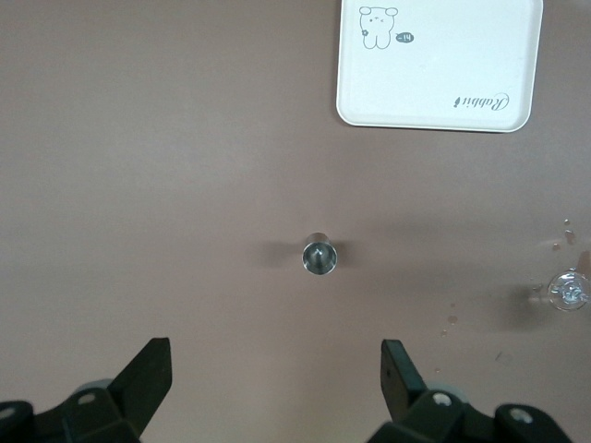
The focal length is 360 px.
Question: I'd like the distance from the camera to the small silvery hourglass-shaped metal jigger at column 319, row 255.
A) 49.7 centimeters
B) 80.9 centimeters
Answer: A

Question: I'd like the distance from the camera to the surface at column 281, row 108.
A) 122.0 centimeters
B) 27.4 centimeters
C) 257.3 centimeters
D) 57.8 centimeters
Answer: D

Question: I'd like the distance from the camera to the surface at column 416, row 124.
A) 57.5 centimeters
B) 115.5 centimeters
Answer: A

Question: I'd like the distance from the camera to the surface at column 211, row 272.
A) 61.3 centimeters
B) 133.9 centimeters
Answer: A

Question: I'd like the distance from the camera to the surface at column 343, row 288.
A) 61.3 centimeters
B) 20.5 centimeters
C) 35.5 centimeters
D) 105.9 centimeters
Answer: A

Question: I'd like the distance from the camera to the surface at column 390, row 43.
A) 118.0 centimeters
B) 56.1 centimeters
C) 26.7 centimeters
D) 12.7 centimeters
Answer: B

